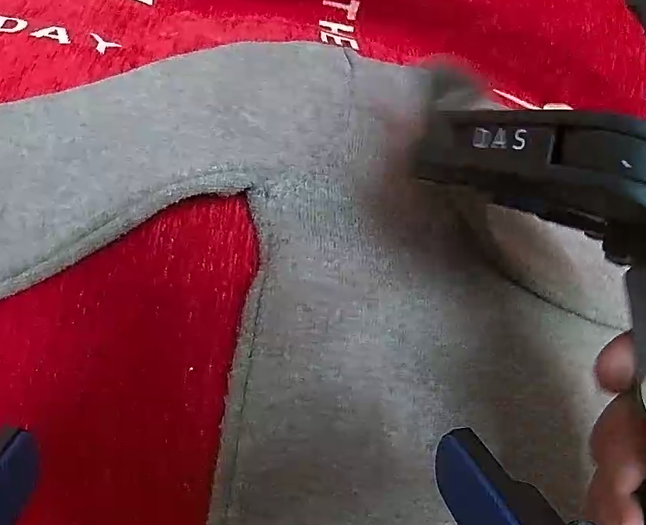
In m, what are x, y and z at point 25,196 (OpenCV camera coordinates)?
(-0.135, -0.032, 0.188)

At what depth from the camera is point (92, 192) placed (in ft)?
0.632

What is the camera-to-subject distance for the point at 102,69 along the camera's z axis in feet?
0.950

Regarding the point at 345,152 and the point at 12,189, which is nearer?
the point at 12,189

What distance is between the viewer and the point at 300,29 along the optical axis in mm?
392

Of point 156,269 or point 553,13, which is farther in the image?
point 553,13

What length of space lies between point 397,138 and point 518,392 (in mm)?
159

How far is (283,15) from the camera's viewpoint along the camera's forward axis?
1.324 ft

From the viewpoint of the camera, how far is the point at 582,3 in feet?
1.148

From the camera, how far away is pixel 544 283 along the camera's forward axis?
0.232 metres

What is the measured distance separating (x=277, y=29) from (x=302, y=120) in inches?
7.12

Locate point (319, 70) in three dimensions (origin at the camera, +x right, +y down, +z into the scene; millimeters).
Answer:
(1, -128, 305)

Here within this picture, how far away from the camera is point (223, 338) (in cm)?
17.7

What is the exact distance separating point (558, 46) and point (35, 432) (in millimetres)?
487

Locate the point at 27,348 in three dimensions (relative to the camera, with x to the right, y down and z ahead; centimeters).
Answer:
(-11.3, 3.3, 15.8)

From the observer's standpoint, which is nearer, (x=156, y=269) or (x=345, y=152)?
(x=156, y=269)

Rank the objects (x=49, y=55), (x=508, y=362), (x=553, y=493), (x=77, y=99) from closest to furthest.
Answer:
(x=553, y=493) → (x=508, y=362) → (x=77, y=99) → (x=49, y=55)

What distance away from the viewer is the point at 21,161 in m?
0.199

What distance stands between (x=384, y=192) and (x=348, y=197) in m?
0.023

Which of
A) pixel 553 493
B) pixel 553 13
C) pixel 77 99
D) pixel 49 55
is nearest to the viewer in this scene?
pixel 553 493

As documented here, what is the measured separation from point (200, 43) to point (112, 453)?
0.315 metres

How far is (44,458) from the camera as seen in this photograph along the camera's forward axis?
0.137 metres

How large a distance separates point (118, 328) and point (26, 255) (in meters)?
0.054
